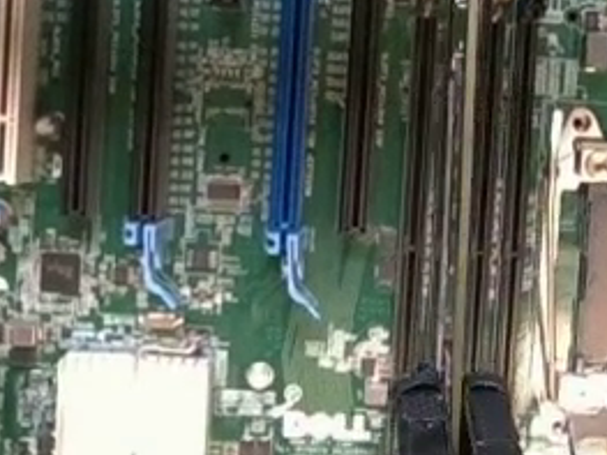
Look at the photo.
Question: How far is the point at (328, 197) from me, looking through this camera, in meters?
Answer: 0.277 m

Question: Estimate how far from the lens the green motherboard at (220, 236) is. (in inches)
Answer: 11.0 in

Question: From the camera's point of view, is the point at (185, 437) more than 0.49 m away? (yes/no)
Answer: No

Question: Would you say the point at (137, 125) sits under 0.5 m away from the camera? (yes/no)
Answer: Yes

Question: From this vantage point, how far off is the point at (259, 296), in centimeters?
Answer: 28.1 cm

